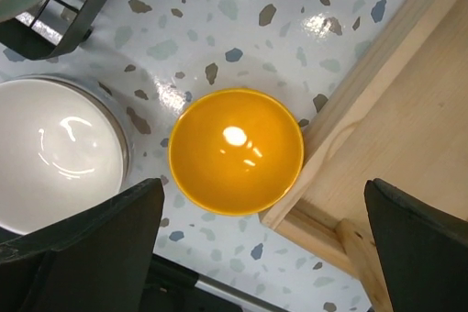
Prompt: How far must the fingertips go to be at the wooden tray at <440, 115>? Use m. Tell me briefly.
Response: 0.28 metres away.

Prompt: Does the yellow bowl at <237, 142> sit on the left-hand side of the gripper in this picture? Write 1 for yes and 0 for no.
Response: 1

Prompt: how far do I still have to push forward to be even with the yellow bowl at <237, 142>
Use m. Tell me briefly.
Response: I'd say 0.13 metres.

Prompt: Tell me how much farther the gripper must advance to line up with the plain white bowl at <45, 150>. Use m. Tell me briefly.
Response: 0.11 metres in the pointing direction.

Prompt: I'm aiming for the plain white bowl at <45, 150>: left or right from here? Tell me briefly.
Response: Going by the photo, left.

